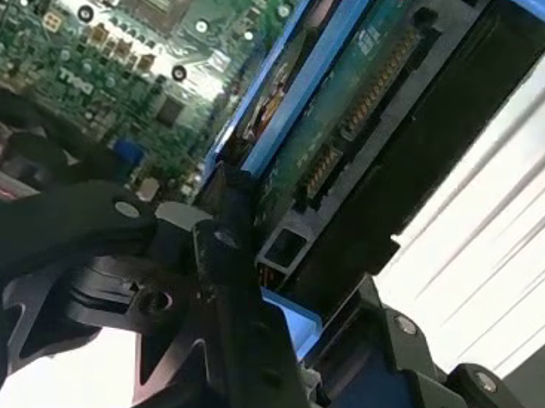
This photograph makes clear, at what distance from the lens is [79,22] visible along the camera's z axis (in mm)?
415

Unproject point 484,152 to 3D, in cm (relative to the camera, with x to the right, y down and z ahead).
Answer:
(16.7, -4.0, 47.7)

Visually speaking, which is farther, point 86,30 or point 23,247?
point 86,30

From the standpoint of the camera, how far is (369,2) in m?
0.132

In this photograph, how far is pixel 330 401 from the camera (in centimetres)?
12.0

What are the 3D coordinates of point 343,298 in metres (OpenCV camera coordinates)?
(0.016, 0.021, 0.132)

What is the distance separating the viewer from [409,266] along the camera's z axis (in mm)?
523

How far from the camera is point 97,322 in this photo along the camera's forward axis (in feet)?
0.347

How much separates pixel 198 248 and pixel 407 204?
0.144ft

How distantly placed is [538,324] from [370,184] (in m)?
0.498

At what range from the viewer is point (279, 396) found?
0.076 m

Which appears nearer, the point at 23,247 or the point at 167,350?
the point at 23,247

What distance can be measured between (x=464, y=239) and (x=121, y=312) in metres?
0.445

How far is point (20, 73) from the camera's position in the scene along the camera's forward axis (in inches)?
16.98

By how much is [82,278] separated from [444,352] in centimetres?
52.0

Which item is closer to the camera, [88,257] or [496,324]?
[88,257]

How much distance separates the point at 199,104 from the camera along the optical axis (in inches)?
17.36

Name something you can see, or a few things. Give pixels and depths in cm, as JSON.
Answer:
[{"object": "disk", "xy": [366, 98], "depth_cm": 11.5}, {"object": "motherboard", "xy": [115, 11], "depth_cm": 41.1}]
